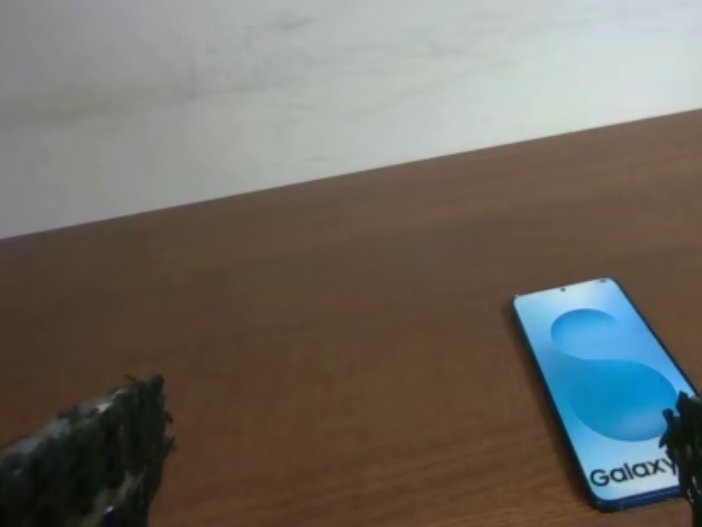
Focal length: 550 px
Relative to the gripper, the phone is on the right.
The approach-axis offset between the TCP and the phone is 16.7 centimetres.
